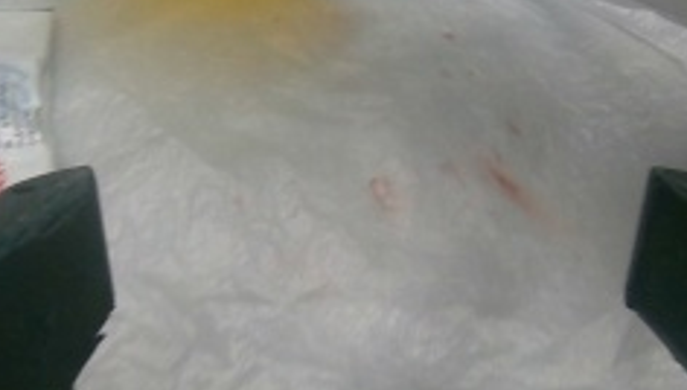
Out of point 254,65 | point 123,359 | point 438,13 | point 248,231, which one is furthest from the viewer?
point 438,13

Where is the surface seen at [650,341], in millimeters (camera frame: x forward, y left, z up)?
(181, -89, -43)

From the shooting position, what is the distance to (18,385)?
7.2 cm

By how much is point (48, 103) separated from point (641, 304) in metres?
0.177

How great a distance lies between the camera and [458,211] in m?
0.203

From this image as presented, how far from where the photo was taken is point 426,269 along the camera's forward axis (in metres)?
0.184

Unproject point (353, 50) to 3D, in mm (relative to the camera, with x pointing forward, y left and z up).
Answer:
(251, -4, 56)

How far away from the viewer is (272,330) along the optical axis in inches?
6.34

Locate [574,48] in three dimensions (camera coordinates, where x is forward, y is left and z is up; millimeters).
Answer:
(288, -103, 65)

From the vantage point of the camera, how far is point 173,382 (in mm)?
147

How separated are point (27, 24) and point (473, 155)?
159mm

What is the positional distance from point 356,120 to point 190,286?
0.088m

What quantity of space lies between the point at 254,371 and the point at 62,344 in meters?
0.075

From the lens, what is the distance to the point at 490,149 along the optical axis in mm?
227

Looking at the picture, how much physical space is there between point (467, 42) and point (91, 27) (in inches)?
5.84

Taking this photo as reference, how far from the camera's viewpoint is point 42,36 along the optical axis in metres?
0.217

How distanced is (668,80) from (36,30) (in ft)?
0.845

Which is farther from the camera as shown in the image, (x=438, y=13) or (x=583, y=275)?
(x=438, y=13)

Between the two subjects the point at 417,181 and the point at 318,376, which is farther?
the point at 417,181

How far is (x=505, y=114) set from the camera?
0.796ft

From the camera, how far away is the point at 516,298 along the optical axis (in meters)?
0.183

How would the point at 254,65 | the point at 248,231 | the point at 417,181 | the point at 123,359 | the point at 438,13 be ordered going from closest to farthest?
the point at 123,359 → the point at 248,231 → the point at 417,181 → the point at 254,65 → the point at 438,13

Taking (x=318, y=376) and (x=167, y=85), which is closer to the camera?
(x=318, y=376)
